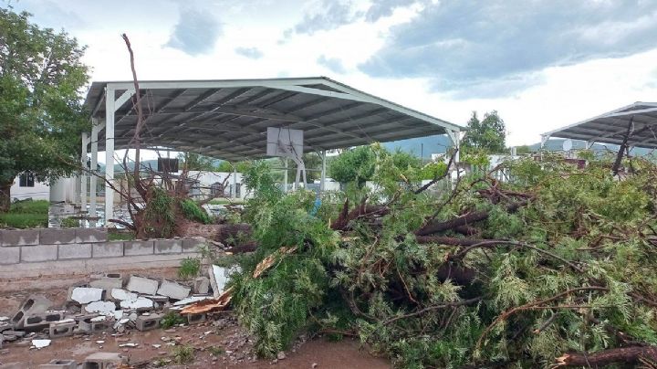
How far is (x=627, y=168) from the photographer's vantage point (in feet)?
16.8

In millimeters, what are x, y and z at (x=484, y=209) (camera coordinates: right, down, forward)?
(1440, 232, 4148)

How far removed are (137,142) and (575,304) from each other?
20.3 ft

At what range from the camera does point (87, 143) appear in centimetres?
1235

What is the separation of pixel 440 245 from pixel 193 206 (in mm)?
4484

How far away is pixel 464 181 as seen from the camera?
4582 millimetres

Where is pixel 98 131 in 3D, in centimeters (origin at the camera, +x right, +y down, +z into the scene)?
(-592, -137, 1152)

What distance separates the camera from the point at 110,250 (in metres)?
6.37

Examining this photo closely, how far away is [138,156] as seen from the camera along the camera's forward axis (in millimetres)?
6742

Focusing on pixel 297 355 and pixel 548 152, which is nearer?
pixel 297 355

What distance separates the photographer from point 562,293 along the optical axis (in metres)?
2.92

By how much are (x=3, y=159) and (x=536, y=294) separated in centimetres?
940

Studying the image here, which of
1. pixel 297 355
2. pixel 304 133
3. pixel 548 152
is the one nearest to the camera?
pixel 297 355

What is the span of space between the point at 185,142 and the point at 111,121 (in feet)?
34.4

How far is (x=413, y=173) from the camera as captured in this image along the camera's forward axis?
432 cm

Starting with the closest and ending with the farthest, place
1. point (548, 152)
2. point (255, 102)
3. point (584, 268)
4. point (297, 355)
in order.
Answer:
1. point (584, 268)
2. point (297, 355)
3. point (548, 152)
4. point (255, 102)

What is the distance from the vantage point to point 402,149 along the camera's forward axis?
14.3ft

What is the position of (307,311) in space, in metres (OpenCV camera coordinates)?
(-0.18, 1.10, 3.88)

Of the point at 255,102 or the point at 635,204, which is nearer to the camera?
the point at 635,204

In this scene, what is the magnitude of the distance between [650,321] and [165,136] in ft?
52.7

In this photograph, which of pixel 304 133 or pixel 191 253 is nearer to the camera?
pixel 191 253

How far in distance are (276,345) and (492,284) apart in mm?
1761

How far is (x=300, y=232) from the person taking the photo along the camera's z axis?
381cm
